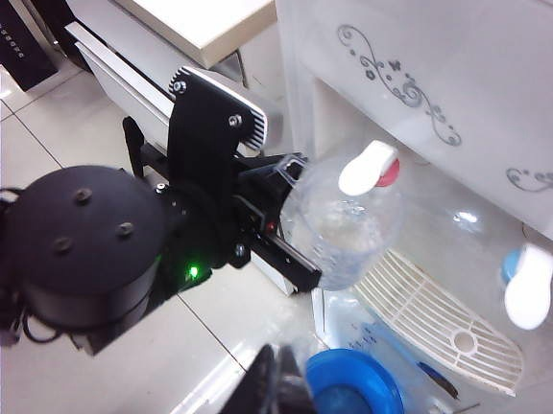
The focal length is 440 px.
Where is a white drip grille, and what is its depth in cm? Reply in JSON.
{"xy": [415, 306], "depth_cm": 42.5}
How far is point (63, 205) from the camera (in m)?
0.19
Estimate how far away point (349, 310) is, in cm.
61.5
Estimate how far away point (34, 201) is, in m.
0.18
